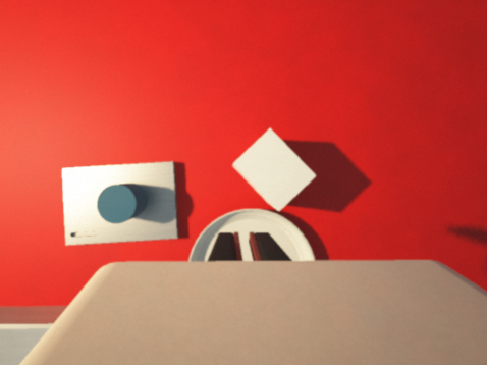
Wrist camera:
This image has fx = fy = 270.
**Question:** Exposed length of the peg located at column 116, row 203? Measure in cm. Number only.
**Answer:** 4

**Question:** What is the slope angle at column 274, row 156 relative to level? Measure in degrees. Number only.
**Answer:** 0

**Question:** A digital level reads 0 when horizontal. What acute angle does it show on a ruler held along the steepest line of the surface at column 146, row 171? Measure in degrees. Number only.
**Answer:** 0

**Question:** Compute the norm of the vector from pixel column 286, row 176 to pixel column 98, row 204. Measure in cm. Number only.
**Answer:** 18

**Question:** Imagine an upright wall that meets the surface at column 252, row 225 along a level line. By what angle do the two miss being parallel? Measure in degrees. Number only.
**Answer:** 90

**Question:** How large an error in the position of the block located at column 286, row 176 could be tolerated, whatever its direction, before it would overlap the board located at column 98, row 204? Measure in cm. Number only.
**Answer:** 6

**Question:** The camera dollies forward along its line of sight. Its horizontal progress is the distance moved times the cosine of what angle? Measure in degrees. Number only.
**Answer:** 87

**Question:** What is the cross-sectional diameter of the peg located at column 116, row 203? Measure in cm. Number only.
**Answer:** 4

